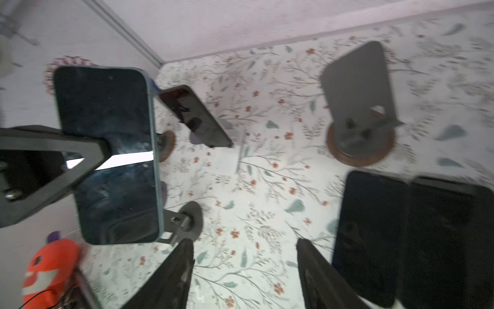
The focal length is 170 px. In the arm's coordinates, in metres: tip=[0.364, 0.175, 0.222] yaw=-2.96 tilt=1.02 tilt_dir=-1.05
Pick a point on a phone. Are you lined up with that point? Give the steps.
Phone: at (179, 98)
Where the gripper would land if it went straight down: (309, 244)
Gap right in the picture ≈ -0.134 m
Gap up in the picture ≈ 0.189 m
Picture right, in the arm's axes = (cos(yaw), sin(yaw)) = (cos(-2.96), sin(-2.96)) = (-0.984, -0.181)
Picture up, in the arm's axes = (-sin(yaw), cos(yaw)) = (0.181, -0.984)
Move = gap right × picture right + gap up × picture up = -0.134 × (-0.984, -0.181) + 0.189 × (0.181, -0.984) = (0.166, -0.162) m
New position = tip + move = (0.364, 0.175) + (0.166, -0.162) = (0.530, 0.013) m
Distance to move = √(0.166² + (-0.162)²) = 0.232 m
Lined up (within 0.02 m)? 0.232 ≥ 0.02, so no
